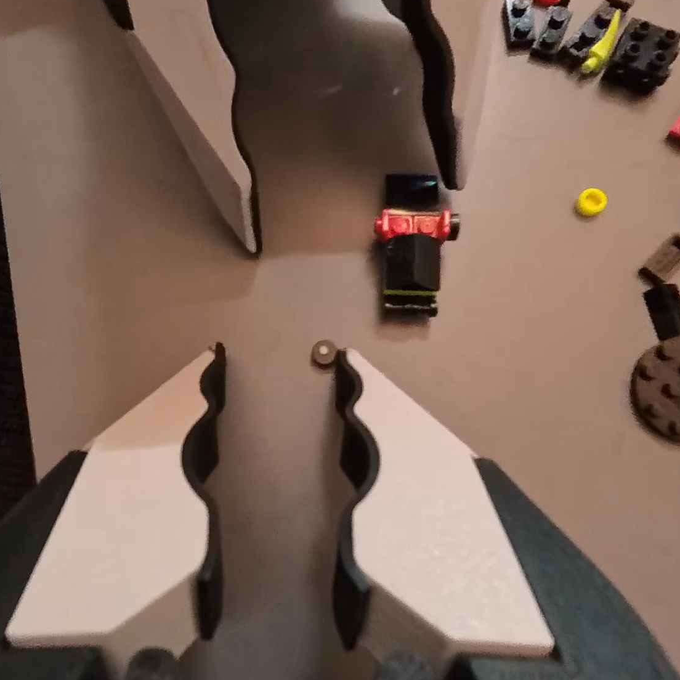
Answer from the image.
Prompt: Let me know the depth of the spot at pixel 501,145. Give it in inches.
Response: About 7.0 in

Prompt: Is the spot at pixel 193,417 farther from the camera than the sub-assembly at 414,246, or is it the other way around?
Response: The sub-assembly at 414,246

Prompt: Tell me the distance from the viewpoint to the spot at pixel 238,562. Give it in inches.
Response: About 5.6 in

